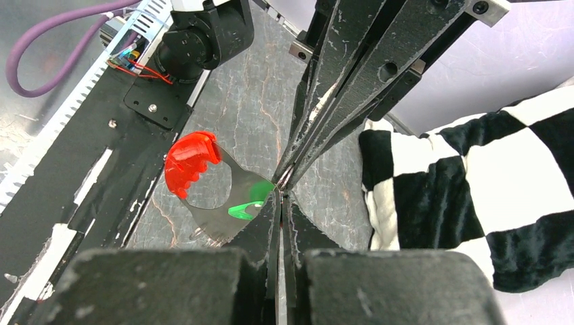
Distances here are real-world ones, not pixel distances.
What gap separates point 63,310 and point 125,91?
0.404 meters

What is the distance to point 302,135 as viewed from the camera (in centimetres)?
15.2

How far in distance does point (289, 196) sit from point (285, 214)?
25 mm

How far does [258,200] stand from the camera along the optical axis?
0.168 metres

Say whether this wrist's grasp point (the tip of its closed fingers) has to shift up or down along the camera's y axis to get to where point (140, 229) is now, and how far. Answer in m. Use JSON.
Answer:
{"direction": "down", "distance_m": 0.063}

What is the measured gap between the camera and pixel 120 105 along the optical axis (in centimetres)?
36.7

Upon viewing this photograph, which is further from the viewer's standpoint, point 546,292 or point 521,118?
point 546,292

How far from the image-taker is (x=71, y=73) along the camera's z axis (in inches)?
13.61

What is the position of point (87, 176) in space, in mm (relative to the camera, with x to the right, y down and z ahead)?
(-225, 15, 330)

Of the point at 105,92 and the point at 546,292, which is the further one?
the point at 546,292

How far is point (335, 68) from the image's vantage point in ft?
0.463

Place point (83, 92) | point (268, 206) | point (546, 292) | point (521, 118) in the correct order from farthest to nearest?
point (546, 292) → point (521, 118) → point (83, 92) → point (268, 206)

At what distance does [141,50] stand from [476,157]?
0.574 m

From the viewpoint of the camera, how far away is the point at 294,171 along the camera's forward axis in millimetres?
158

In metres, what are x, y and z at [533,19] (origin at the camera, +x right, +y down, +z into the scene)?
(0.465, -0.270, 0.544)

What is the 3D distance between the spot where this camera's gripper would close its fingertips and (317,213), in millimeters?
392

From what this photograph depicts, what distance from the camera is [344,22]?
132 millimetres

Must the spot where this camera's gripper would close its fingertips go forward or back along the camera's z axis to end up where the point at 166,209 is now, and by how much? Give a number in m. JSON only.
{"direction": "forward", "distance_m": 0.226}

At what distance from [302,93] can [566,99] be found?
59.5 centimetres

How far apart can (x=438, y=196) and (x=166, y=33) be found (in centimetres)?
48.4

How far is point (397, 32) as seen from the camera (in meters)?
0.127

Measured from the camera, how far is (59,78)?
334mm

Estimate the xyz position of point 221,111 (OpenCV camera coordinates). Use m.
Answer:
(-0.100, -0.082, 0.460)

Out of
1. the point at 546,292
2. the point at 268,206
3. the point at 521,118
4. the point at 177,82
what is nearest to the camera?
the point at 268,206

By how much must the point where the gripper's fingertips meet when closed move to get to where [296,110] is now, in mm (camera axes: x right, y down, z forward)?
(9, -51, 43)

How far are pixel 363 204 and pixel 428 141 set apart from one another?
183 mm

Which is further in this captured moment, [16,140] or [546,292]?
[546,292]
